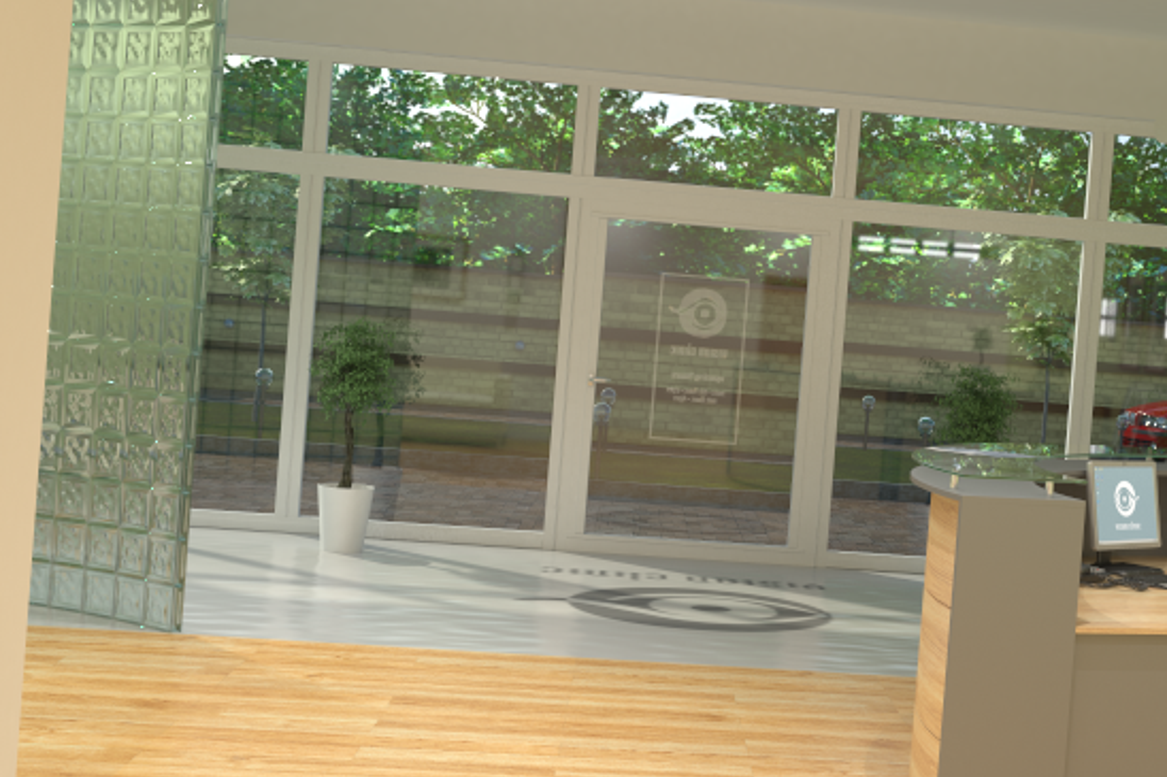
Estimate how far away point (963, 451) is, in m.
6.382
